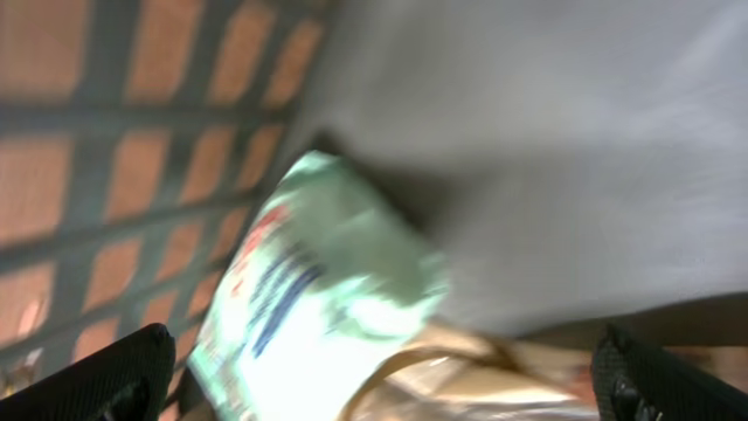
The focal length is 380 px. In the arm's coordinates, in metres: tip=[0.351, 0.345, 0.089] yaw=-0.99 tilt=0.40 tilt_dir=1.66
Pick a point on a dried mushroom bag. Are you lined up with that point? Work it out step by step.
Dried mushroom bag: pixel (331, 291)
Going straight down, the gripper lands at: (427, 257)
Offset right in the picture ≈ -0.026 m
Offset up in the picture ≈ -0.003 m
Picture right, in the arm's axes = (cos(yaw), sin(yaw)) = (cos(-0.99), sin(-0.99)) = (0.549, -0.836)
Picture up, in the arm's axes = (-sin(yaw), cos(yaw)) = (0.836, 0.549)
Move = offset right * picture right + offset up * picture up = -0.026 * (0.549, -0.836) + (-0.003) * (0.836, 0.549) = (-0.017, 0.020) m
New position = tip + move = (0.351, 0.345) + (-0.017, 0.020) = (0.334, 0.365) m
Length of the move = sqrt((-0.017)^2 + 0.020^2) = 0.026 m
Lined up (within 0.02 m)? 0.026 >= 0.02, so no
